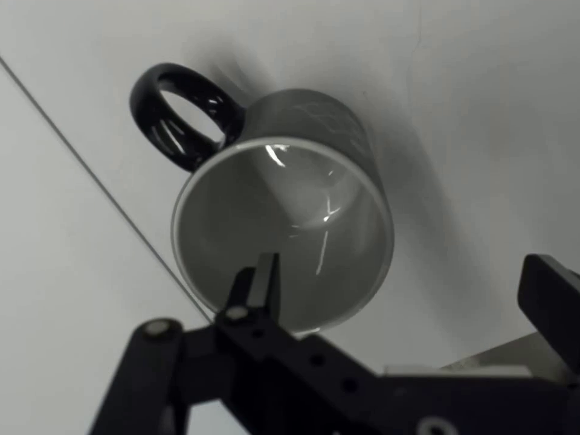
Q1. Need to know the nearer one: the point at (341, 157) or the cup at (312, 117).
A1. The point at (341, 157) is nearer the lens.

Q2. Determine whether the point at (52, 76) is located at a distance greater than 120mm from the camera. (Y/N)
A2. Y

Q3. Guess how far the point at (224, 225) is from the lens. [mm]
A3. I'd estimate 209mm.

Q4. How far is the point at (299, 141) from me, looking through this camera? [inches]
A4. I'd estimate 6.0in.

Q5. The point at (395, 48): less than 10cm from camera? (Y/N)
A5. N

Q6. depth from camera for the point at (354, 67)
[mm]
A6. About 233mm from the camera.

